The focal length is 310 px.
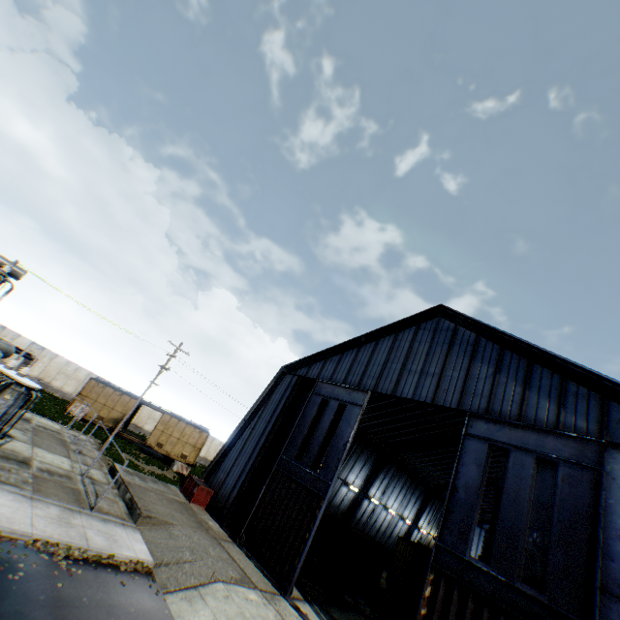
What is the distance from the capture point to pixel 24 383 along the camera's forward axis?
549 inches

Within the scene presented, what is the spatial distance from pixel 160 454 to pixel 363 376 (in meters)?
27.2

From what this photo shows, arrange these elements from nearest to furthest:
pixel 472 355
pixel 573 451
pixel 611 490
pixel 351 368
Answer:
pixel 611 490 → pixel 573 451 → pixel 472 355 → pixel 351 368

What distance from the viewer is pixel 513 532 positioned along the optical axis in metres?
11.0

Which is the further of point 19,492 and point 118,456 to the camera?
point 118,456

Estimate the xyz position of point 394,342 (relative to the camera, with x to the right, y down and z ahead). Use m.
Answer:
(5.50, 2.11, 20.12)

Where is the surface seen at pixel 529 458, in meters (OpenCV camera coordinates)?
(8.49, 5.76, 12.00)

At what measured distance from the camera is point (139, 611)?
9414 mm

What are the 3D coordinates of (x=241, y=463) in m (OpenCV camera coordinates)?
(-4.78, 10.75, 21.70)

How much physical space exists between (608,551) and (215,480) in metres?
21.0

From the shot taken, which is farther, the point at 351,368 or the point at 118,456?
the point at 118,456

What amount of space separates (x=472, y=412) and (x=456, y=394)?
119 cm

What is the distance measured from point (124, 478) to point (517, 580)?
62.7 feet

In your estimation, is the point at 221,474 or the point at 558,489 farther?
the point at 221,474

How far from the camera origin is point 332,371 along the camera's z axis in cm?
2194

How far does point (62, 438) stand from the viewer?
20516 millimetres

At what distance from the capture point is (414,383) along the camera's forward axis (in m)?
17.4

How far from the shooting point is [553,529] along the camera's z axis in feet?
34.2

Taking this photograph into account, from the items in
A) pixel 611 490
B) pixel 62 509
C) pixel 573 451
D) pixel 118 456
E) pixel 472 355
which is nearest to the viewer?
pixel 611 490

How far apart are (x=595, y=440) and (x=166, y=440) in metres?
32.6

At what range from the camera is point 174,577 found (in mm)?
11828

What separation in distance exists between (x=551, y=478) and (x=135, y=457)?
28893 millimetres

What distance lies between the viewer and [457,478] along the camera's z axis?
13047 millimetres
